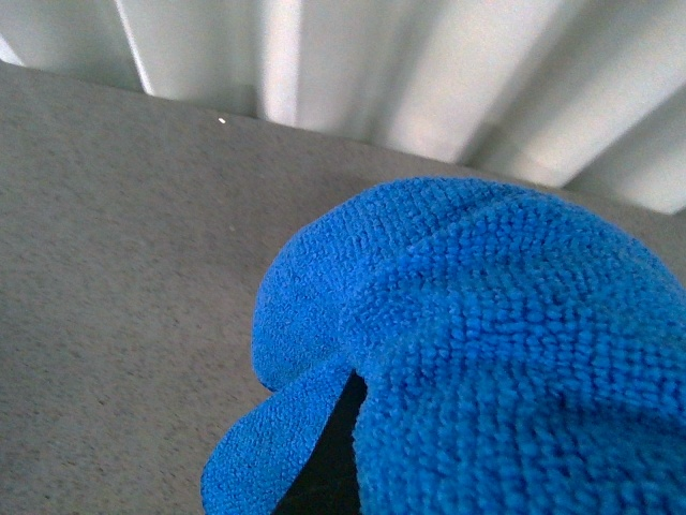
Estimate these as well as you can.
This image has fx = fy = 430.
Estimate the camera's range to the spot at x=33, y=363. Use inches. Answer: ~15 inches
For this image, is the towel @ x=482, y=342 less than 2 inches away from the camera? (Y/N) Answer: N
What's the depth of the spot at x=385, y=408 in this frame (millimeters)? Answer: ~63 millimeters
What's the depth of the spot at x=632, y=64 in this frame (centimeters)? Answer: ~39 centimeters
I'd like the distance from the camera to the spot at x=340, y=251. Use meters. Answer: ~0.10 meters
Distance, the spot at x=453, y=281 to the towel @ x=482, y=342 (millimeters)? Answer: ~12 millimeters
